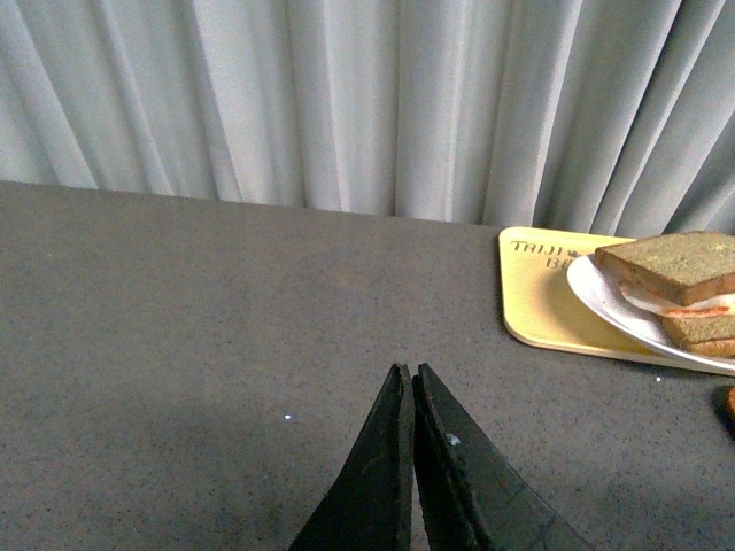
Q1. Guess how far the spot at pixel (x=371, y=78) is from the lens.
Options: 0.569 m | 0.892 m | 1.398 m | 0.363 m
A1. 0.569 m

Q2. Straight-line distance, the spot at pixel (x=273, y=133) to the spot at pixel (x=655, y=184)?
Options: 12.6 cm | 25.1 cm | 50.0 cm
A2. 50.0 cm

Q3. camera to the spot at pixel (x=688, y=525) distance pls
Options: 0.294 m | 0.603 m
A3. 0.294 m

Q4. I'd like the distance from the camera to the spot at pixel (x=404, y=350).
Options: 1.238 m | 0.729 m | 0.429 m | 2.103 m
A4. 0.429 m

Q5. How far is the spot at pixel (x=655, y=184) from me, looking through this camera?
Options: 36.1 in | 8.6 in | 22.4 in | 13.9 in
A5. 22.4 in

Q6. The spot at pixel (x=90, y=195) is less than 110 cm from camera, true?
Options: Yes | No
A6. Yes

